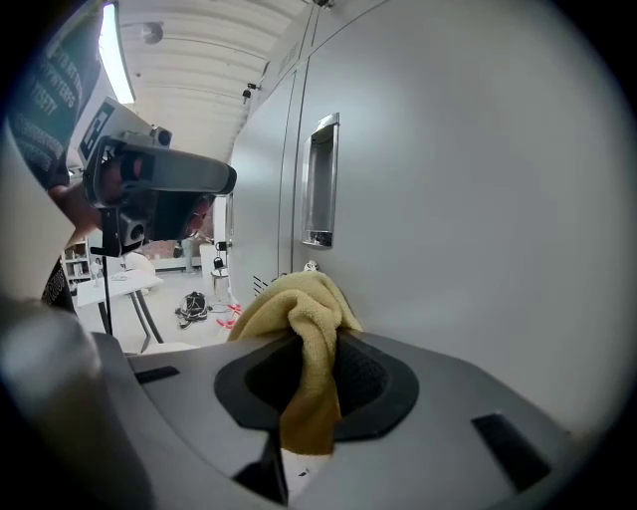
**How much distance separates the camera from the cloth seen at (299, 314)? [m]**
Around 0.092 m.

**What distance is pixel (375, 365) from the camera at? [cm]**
6.1 cm.

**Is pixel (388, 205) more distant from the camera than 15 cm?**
no

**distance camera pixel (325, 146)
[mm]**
Depth: 103 mm.

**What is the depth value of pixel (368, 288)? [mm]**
Roughly 84 mm from the viewpoint.

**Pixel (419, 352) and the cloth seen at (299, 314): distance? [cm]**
7.3 cm or so.

